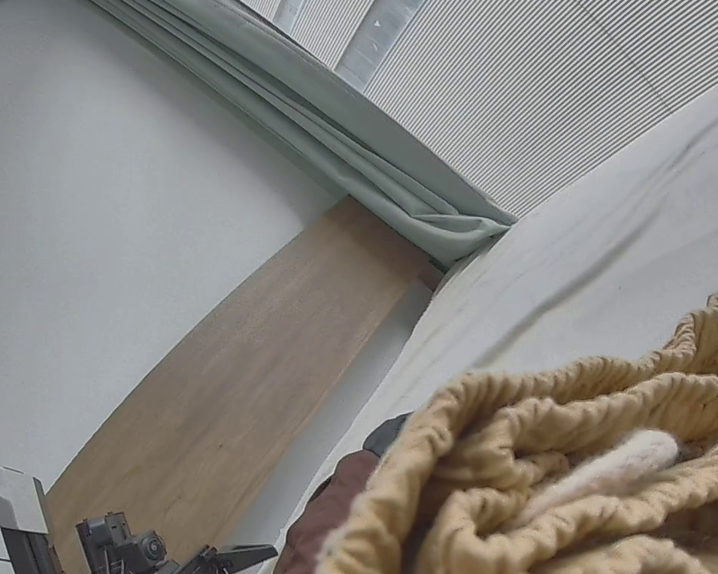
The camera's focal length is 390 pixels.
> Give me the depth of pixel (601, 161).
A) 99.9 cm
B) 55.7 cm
A
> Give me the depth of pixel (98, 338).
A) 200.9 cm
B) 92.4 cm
B
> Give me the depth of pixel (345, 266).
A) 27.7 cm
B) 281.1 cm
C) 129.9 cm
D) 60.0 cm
C
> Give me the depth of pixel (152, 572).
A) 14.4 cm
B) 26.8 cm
B
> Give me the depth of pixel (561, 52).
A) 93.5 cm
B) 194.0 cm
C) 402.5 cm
A
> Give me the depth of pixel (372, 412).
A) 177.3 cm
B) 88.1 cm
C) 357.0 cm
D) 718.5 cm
B
